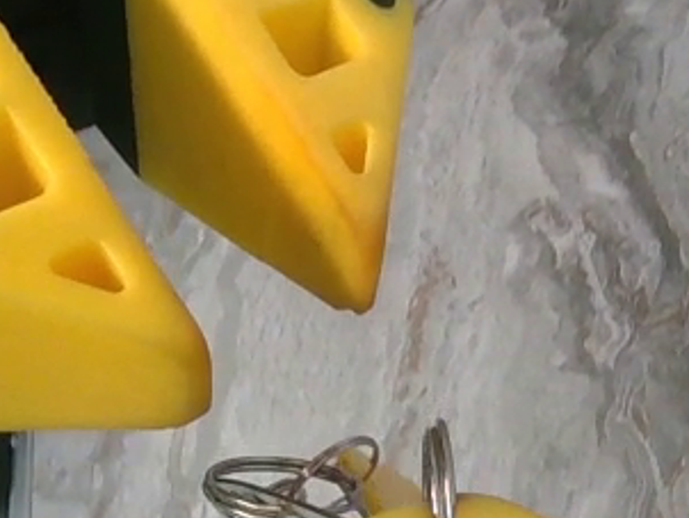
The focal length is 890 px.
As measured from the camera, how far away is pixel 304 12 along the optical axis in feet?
0.36

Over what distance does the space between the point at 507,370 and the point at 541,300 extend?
40 mm

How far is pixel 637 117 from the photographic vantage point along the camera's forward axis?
467 mm

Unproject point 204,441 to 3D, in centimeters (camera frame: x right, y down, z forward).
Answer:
(-6.4, 8.4, 42.7)

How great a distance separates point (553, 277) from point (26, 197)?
0.35m

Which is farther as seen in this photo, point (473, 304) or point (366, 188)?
point (473, 304)

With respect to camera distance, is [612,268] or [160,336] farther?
[612,268]

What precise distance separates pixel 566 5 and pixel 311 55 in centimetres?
46.6

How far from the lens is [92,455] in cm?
44.1

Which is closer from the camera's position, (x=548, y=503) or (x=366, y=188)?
(x=366, y=188)

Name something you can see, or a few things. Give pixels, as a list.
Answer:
- keyring (436,480)

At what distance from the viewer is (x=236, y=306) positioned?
469 millimetres

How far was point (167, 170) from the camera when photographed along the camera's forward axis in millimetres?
139

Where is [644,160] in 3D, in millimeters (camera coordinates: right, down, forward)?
(156, -51, 448)

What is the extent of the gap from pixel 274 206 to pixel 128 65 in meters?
0.04

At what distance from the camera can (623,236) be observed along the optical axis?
425 mm

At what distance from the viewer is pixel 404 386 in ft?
1.35

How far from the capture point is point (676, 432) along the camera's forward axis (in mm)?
360
